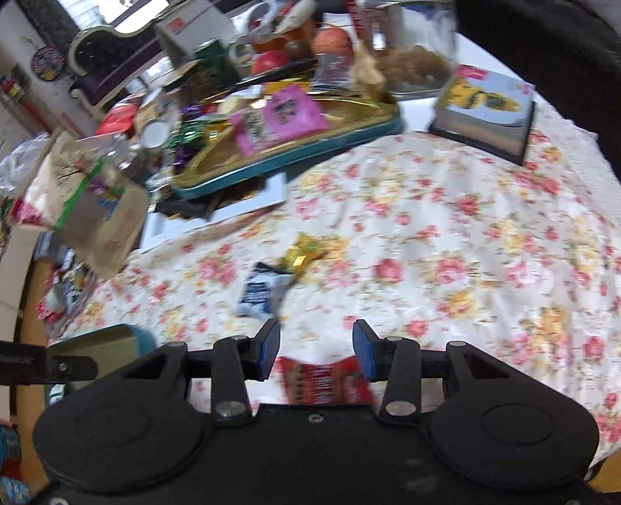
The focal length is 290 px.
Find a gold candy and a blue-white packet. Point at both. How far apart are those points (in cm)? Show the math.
Gold candy: at (305, 253), depth ~ 28.1 cm
Blue-white packet: at (260, 291), depth ~ 26.0 cm
Difference in the image plane ~ 5.4 cm
Depth difference = 28.1 - 26.0 = 2.1 cm
Straight-line distance = sqrt(difference in the image plane**2 + depth difference**2) = sqrt(5.4**2 + 2.1**2) = 5.8 cm
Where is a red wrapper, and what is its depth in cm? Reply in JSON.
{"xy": [326, 379], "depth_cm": 20.0}
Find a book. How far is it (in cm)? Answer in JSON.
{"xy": [489, 116], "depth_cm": 25.5}
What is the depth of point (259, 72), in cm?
42.3
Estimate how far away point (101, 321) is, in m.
0.349
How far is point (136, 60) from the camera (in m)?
1.481
